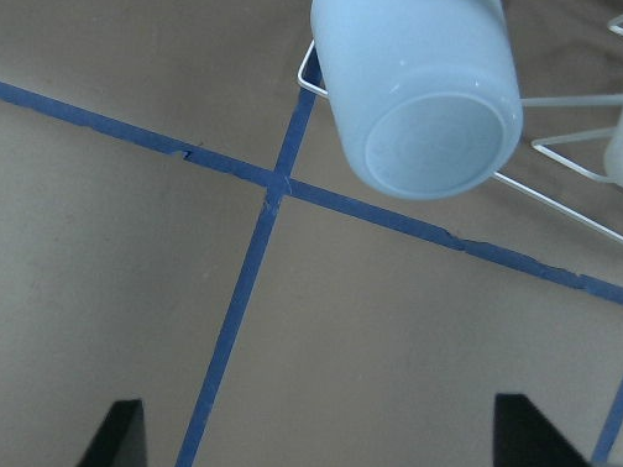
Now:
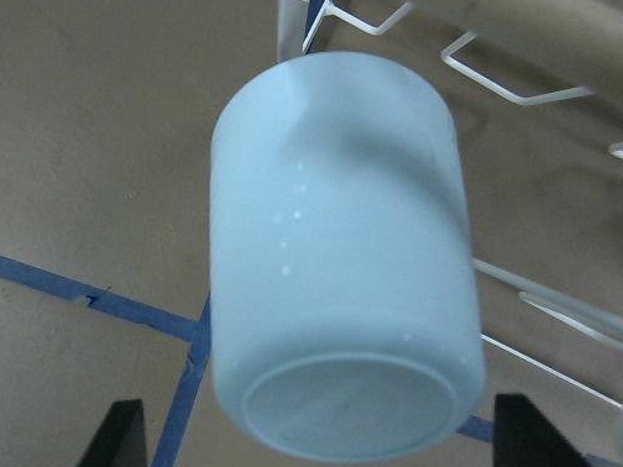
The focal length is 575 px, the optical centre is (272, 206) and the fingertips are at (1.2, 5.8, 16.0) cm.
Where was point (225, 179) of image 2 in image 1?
[337, 13]
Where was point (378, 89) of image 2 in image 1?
out of view
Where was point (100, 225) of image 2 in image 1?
[192, 93]
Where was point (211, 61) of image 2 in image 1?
out of view
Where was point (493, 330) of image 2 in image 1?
[511, 173]
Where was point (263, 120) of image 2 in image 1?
out of view
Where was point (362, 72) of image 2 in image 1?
out of view
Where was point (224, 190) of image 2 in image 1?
[337, 19]
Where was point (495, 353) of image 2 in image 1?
[511, 195]
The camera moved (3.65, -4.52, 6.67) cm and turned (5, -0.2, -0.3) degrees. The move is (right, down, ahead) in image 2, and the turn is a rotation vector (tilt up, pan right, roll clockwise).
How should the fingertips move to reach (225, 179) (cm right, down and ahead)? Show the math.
Same point in image 1: (337, 13)
Lens distortion: small
Without the rotation = (337, 13) rotated by (-5, 0.2, 0.3) degrees = (338, 68)
Shift in x = 338 - 225 = 113 px
Pixels from centre = 338 - 272 = 66 px
Depth = (focal length * move right - pixels from centre * move ahead) / shift = (575 * 3.65 - 66 * 6.67) / 113 = (2098.75 - 440.22) / 113 = 1658.53 / 113 = 14.7 cm
Right of the camera = (x - centre x) * depth / focal length = (225 - 272) * 14.7 / 575 = -1.2 cm
Down from the camera = (y - centre y) * depth / focal length = (179 - 206) * 14.7 / 575 = -0.7 cm
From the fingertips = (right, down, depth) - fingertips = (-1.2, -0.7, 14.7) - (1.2, 5.8, 16.0) = (-2.4, -6.5, -1.3) cm
Would closing now pinch that exact spot? no
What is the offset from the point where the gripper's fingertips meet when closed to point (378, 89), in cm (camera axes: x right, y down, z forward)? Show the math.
Same point in image 1: out of view, so can't triangulate
Depth by eye ~ 14.2 cm
Right of the camera = (x - centre x) * depth / focal length = (378 - 272) * 14.2 / 575 = 2.6 cm
Down from the camera = (y - centre y) * depth / focal length = (89 - 206) * 14.2 / 575 = -2.9 cm
From the fingertips = (right, down, depth) - fingertips = (2.6, -2.9, 14.2) - (1.2, 5.8, 16.0) = (1.4, -8.7, -1.8) cm
Would closing now pinch that exact spot? no
